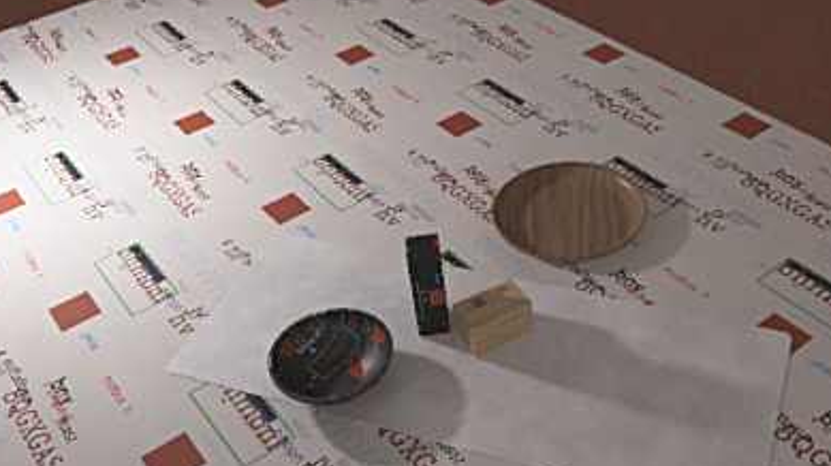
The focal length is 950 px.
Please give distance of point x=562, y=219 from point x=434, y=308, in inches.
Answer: 9.1
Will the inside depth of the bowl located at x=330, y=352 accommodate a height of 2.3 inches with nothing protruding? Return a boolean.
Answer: False
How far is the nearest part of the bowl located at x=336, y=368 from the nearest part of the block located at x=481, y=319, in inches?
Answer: 2.7
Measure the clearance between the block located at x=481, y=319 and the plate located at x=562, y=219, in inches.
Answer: 2.8
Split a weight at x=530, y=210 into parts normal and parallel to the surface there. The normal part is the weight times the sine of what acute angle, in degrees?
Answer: 90
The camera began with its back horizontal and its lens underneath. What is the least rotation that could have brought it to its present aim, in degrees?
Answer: 51
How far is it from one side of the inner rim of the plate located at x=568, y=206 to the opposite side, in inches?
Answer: 7.0
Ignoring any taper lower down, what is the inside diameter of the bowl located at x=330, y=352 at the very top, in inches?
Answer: 4.6
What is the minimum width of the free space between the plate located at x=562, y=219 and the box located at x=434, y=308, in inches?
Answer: 4.2
